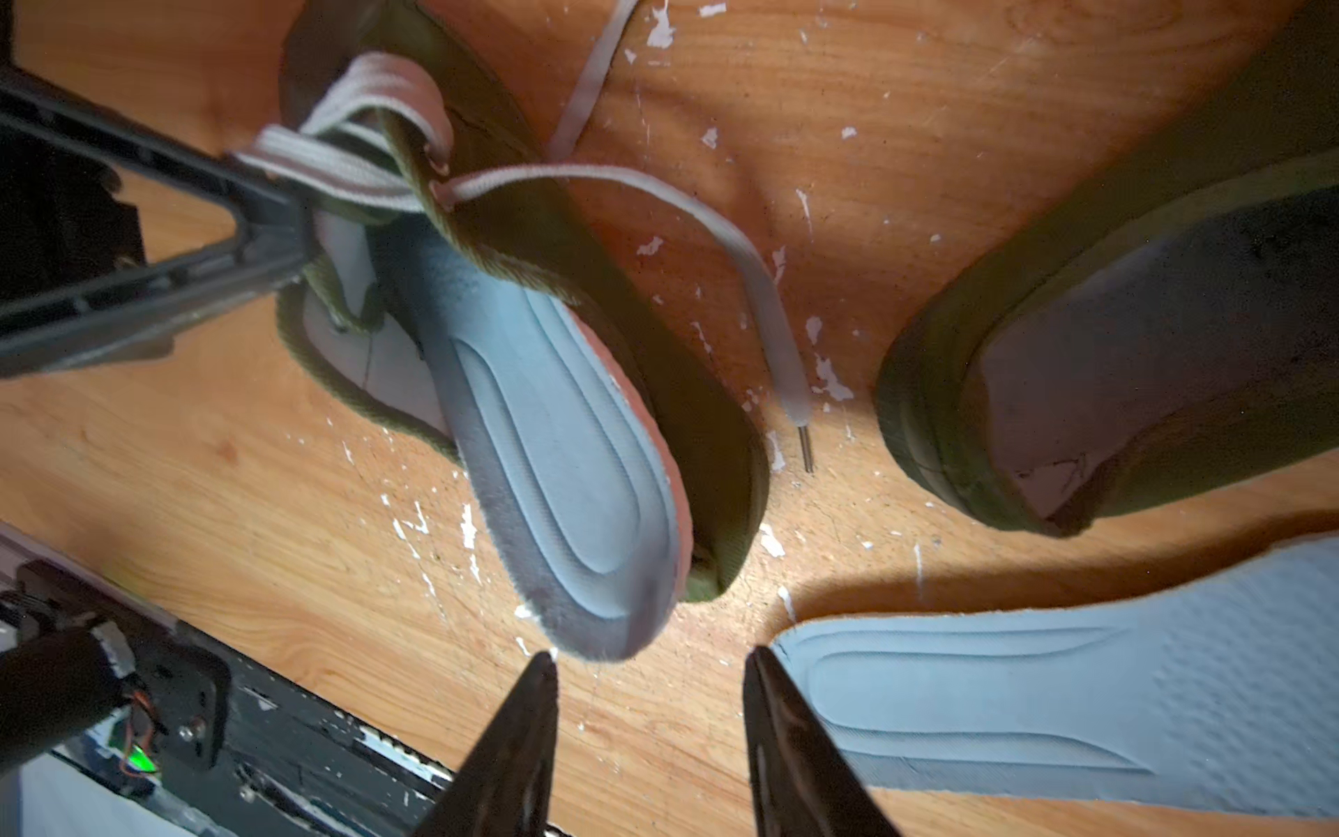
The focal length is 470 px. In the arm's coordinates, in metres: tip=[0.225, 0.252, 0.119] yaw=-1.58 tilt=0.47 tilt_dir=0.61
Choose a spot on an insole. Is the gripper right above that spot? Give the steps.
Insole: at (574, 472)
Where the gripper would land: (730, 514)
Offset right in the picture ~ -0.035 m
Offset up in the picture ~ 0.030 m
Picture right, in the arm's axes = (cos(yaw), sin(yaw)) = (cos(-1.58), sin(-1.58)) = (-0.009, -1.000)
Picture up, in the arm's axes = (-sin(yaw), cos(yaw)) = (1.000, -0.009)
Move = offset right * picture right + offset up * picture up = -0.035 * (-0.009, -1.000) + 0.030 * (1.000, -0.009) = (0.030, 0.035) m
Target = tip + move = (0.225, 0.252) + (0.030, 0.035) = (0.255, 0.287) m
Length of the move = sqrt(0.030**2 + 0.035**2) = 0.046 m
Lined up (within 0.02 m)? 0.046 >= 0.02, so no
